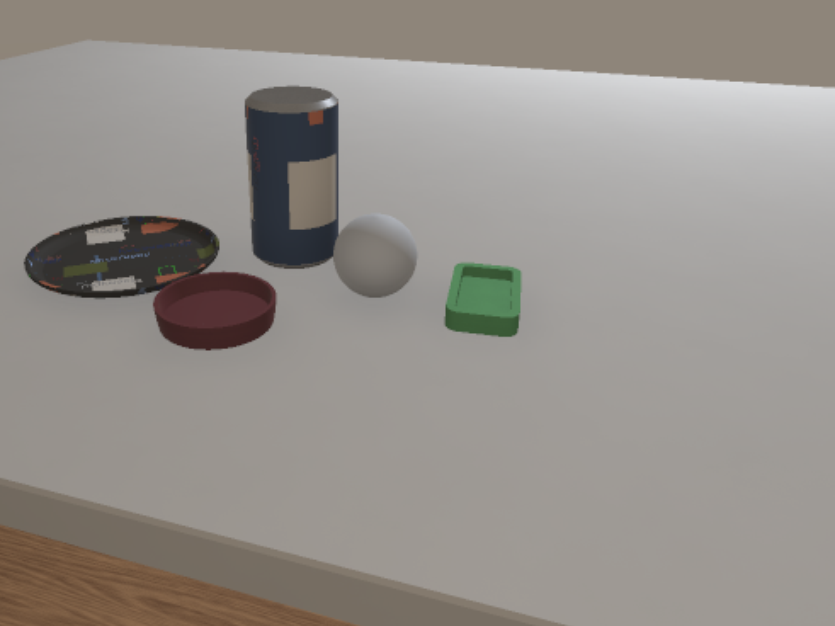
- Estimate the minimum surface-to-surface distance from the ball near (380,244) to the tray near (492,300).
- about 2.6 centimeters
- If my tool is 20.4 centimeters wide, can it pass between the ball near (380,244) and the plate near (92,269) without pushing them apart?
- no
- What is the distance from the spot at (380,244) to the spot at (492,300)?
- about 8.6 centimeters
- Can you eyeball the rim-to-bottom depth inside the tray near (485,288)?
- about 0.8 centimeters
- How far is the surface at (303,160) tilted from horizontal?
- about 90°
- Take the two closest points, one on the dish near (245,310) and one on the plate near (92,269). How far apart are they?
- about 1.1 centimeters
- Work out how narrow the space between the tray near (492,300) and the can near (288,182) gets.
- about 9.4 centimeters
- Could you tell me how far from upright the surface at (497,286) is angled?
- about 88°
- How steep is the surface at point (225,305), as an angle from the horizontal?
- about 0°
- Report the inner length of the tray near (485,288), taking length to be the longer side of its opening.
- about 6.3 centimeters
